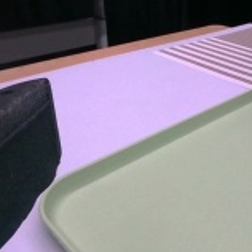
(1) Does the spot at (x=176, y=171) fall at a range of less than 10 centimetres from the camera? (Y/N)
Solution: N
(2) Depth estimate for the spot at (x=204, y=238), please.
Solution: roughly 21.9 centimetres
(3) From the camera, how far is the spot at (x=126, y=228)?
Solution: roughly 23.5 centimetres
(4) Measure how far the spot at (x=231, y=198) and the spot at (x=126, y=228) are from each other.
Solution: roughly 7.8 centimetres
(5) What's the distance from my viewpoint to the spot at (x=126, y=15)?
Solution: roughly 188.3 centimetres
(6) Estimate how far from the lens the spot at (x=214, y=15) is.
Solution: roughly 128.5 centimetres
